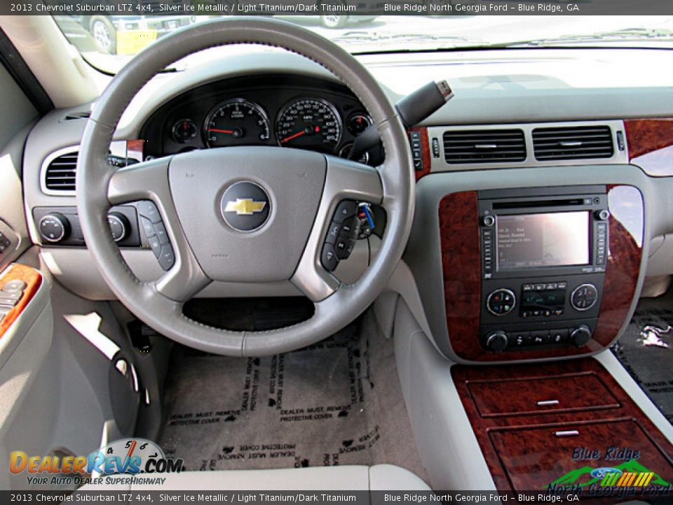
How broad is the steering wheel near (214, 189)? Tell me briefly.
Answer: roughly 41.6 cm
Quick one: is the burl wood dashboard trim near (470, 273) under 10 cm wide?
Answer: no
Length of the instrument cluster near (261, 117) (longest side)? Tell me briefly.
Answer: Approximately 35.9 cm.
Is the burl wood dashboard trim near (470, 273) nearer the camera than the steering wheel near (214, 189), or is it the reverse? Tell me briefly.
Answer: It's the steering wheel.
